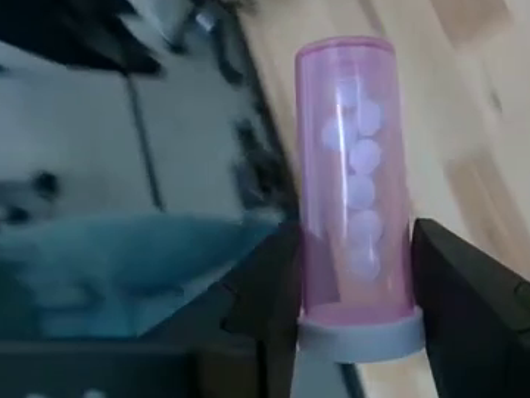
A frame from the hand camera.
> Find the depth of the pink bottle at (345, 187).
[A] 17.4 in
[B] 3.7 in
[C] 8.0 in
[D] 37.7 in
B
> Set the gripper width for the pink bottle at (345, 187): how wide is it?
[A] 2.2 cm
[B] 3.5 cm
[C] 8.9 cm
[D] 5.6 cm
A
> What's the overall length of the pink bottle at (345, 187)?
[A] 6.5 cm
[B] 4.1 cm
A
